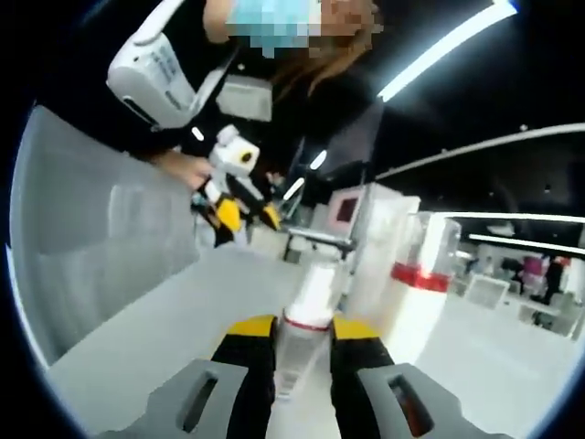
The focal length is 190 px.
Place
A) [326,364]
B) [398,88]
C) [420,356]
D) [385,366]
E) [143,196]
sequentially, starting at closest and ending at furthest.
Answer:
1. [385,366]
2. [326,364]
3. [420,356]
4. [143,196]
5. [398,88]

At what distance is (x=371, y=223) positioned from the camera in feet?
0.614

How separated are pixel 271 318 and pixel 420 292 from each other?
9.1 centimetres

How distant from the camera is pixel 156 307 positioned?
16.6cm

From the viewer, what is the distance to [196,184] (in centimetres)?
33.2

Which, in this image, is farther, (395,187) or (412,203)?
(395,187)

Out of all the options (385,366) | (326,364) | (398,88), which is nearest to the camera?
(385,366)

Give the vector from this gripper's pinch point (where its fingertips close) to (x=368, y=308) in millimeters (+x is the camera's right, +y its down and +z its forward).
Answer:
(45, 15, 26)

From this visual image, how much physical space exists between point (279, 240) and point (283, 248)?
93 millimetres

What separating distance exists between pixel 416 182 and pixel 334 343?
4.674 meters

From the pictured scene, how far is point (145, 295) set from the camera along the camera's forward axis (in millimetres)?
174

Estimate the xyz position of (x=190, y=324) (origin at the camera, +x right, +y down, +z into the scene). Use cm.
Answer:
(-12.7, 10.6, 17.0)

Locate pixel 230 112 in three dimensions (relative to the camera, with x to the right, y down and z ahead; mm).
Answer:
(-1239, -1963, 2659)

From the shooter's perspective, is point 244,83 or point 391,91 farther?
point 244,83

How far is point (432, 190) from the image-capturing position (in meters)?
3.743

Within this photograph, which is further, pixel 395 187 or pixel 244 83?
pixel 395 187

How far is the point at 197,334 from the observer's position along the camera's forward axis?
158mm

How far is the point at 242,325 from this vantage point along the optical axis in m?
0.092

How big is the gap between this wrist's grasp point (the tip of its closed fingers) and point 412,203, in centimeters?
11.5

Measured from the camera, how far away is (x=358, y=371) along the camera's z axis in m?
0.057

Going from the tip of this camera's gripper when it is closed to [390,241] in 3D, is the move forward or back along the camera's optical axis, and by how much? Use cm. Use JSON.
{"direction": "forward", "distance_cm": 3.0}

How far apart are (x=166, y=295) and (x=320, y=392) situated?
220 millimetres

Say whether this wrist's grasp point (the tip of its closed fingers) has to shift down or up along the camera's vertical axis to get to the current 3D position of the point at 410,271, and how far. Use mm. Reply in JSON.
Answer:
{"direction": "up", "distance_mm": 28}

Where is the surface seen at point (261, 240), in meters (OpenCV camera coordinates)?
(-0.422, 0.120, 1.884)

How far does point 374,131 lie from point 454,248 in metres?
0.699

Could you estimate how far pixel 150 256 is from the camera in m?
0.260

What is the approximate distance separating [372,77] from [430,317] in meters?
2.686
